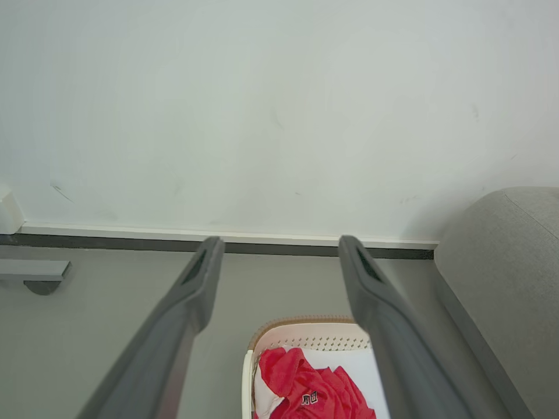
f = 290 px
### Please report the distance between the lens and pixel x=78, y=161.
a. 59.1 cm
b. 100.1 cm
a. 59.1 cm

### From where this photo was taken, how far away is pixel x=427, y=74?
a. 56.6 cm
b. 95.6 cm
a. 56.6 cm

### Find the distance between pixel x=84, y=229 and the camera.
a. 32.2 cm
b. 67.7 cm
b. 67.7 cm

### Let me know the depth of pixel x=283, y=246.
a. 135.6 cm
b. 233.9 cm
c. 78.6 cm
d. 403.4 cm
c. 78.6 cm

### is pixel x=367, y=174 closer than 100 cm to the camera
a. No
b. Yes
b. Yes

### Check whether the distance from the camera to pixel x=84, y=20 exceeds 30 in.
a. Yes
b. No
b. No

